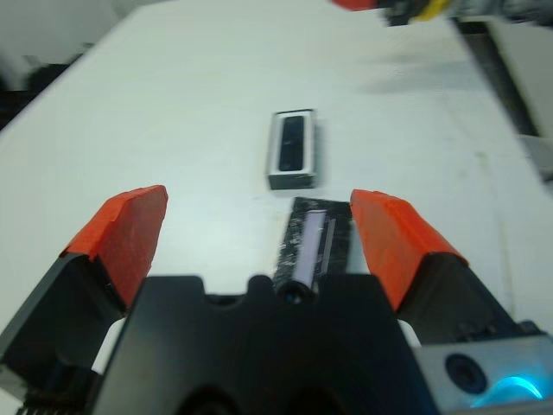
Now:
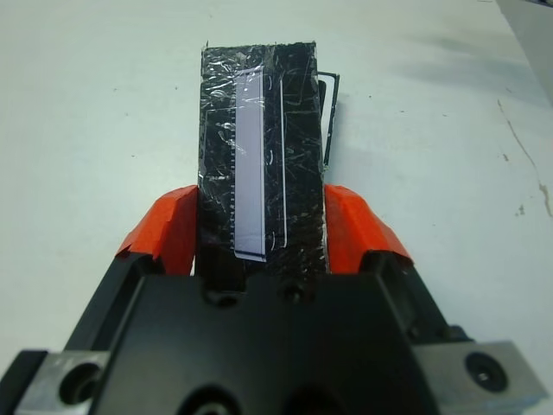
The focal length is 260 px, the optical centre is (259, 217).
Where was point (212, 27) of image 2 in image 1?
[215, 91]
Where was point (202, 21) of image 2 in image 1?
[206, 88]
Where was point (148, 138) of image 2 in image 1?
[188, 181]
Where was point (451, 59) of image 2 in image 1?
[400, 71]
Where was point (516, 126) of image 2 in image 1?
[456, 113]
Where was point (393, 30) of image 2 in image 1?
[351, 60]
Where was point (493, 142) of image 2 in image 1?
[438, 129]
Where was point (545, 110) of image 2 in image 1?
[482, 93]
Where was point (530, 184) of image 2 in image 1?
[469, 154]
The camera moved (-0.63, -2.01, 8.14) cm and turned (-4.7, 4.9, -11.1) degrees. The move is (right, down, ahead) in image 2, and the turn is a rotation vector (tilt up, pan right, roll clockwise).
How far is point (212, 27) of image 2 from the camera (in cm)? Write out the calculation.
In image 1: (215, 91)
Lens distortion: small
Corrected for the turn = (215, 91) rotated by (4.7, -4.9, 11.1) degrees = (218, 53)
Shift in y = 53 - 27 = 26 px
Pixels from centre = 53 - 217 = -164 px
Depth = (focal length * move down - pixels from centre * move ahead) / shift = (260 * (-2.01) - (-164) * 8.14) / 26 = (-522.6 - (-1334.96)) / 26 = 812.36 / 26 = 31.2 cm
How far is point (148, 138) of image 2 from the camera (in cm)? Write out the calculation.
In image 1: (188, 181)
Lens distortion: small
Corrected for the turn = (188, 181) rotated by (4.7, -4.9, 11.1) degrees = (173, 142)
Shift in x = 173 - 148 = 25 px
Pixels from centre = 173 - 259 = -86 px
Depth = (focal length * move right - pixels from centre * move ahead) / shift = (260 * (-0.63) - (-86) * 8.14) / 25 = (-163.8 - (-700.04)) / 25 = 536.24 / 25 = 21.4 cm
